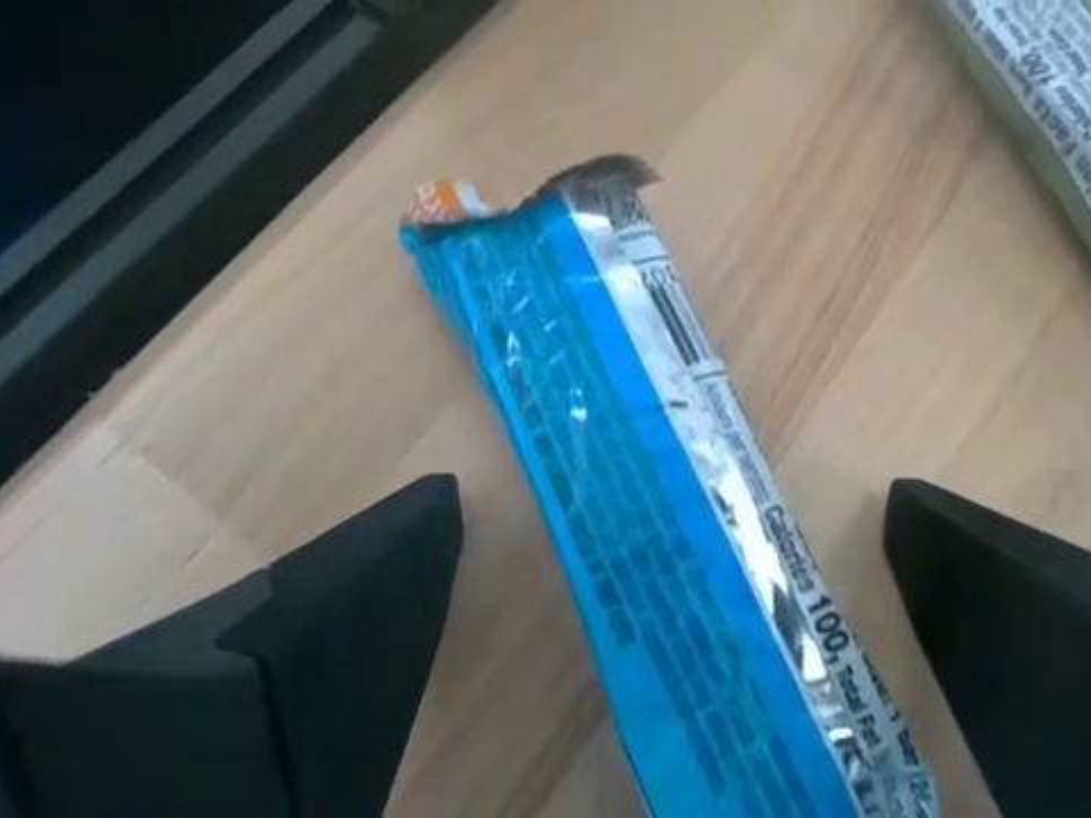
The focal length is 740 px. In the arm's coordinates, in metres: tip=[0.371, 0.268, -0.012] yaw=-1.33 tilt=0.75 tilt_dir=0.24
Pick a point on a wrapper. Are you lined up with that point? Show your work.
Wrapper: at (760, 723)
Going straight down, the gripper lands at: (678, 535)
Gap right in the image: about 0.006 m
Gap up in the image: about -0.025 m
Image right, in the arm's axes = (cos(yaw), sin(yaw)) = (cos(-1.33), sin(-1.33)) = (0.238, -0.971)
Image up, in the arm's axes = (-sin(yaw), cos(yaw)) = (0.971, 0.238)
Move = gap right * image right + gap up * image up = 0.006 * (0.238, -0.971) + (-0.025) * (0.971, 0.238) = (-0.023, -0.012) m
New position = tip + move = (0.371, 0.268) + (-0.023, -0.012) = (0.348, 0.256) m
Distance to move = sqrt((-0.023)^2 + (-0.012)^2) = 0.026 m
Lined up (within 0.02 m)? 0.026 >= 0.02, so no
